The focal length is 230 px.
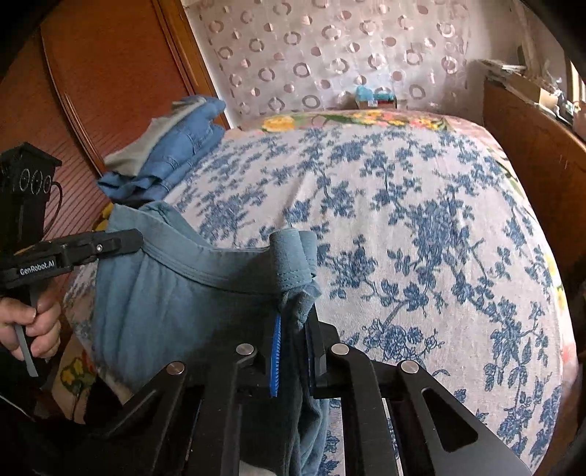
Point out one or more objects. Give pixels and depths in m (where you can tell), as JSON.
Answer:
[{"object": "blue floral cover", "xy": [421, 227], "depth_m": 0.185}, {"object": "pants", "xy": [175, 300], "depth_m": 0.156}, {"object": "wooden wardrobe", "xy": [95, 84]}]

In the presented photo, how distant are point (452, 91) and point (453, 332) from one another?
2054mm

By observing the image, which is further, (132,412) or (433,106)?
(433,106)

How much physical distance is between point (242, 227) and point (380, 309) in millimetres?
164

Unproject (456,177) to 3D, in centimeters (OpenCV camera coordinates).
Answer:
(20.0, -9.4, 21.4)

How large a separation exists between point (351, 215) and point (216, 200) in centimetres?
18.5

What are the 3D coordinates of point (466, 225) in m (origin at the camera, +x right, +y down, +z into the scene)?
(0.167, -0.029, 0.172)

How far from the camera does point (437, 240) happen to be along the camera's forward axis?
0.564 feet

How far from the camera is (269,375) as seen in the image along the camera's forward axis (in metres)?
0.066

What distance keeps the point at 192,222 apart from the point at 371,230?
218 mm

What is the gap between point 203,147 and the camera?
0.406 metres

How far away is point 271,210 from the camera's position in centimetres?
25.1

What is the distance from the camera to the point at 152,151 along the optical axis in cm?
33.9

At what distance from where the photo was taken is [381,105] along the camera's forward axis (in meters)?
1.331

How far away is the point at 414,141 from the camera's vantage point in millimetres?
282

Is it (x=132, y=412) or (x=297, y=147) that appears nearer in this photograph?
(x=132, y=412)

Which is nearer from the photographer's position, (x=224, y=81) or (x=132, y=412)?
(x=132, y=412)

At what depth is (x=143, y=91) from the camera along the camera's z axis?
680 millimetres
